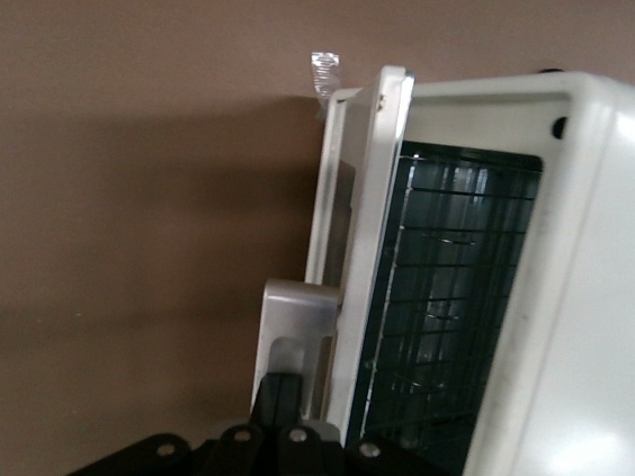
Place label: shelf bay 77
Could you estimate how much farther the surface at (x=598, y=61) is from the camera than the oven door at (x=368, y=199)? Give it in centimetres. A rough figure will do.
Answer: 28 centimetres farther.
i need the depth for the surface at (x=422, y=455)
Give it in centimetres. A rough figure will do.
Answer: It's 37 centimetres away.
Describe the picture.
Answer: A black gripper is at the silver handle of a partly open white oven-like appliance with a dark interior and wire rack, against a brown background.
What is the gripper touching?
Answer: The gripper is at the silver handle on the appliance's door.
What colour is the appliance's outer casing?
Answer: White
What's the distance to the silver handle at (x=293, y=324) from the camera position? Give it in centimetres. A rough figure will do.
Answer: Depth: 15 centimetres.
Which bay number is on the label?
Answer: Bay 77
